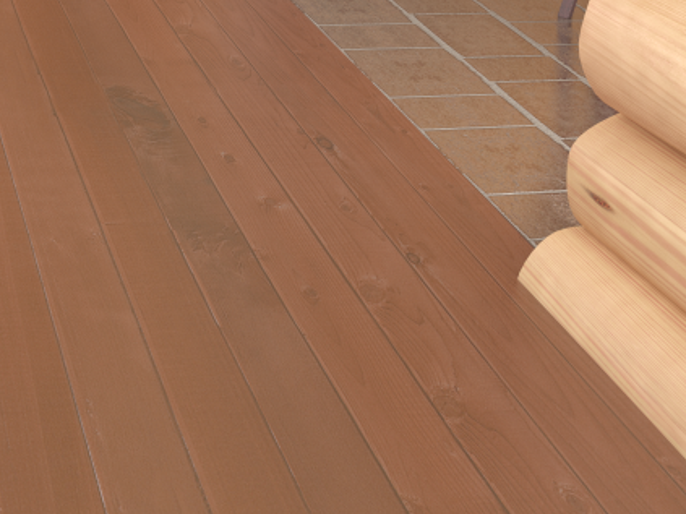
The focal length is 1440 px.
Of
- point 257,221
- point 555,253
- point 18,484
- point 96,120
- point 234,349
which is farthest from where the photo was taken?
point 96,120

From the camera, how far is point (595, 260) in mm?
3576

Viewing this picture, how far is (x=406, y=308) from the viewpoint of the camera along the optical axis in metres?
3.55

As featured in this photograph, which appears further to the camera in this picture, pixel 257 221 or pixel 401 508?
pixel 257 221

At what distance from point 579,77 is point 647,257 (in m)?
2.09

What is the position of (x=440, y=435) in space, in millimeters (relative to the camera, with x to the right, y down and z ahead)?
(202, 371, 3057)

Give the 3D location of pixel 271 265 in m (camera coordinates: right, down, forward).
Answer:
(-0.18, 0.02, 3.69)

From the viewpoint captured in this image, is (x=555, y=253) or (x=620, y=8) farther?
(x=555, y=253)

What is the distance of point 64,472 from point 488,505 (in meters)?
0.83

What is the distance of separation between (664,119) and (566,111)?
69.6 inches

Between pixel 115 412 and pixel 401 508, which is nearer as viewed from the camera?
pixel 401 508

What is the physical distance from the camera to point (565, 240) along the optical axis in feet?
12.1

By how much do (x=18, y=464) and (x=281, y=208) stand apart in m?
1.39

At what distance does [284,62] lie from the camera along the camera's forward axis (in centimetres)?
516

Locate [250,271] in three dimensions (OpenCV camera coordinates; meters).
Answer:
(-0.23, 0.04, 3.65)

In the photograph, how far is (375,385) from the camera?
127 inches

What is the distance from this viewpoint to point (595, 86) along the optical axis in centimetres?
351

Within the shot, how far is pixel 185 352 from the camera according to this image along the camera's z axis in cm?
326

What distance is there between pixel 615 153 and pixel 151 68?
2023mm

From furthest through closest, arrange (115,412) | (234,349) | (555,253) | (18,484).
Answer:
(555,253) > (234,349) > (115,412) > (18,484)

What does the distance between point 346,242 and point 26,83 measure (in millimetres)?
1478

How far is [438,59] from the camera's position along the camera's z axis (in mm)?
5344

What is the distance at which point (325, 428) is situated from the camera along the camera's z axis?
3.04 metres
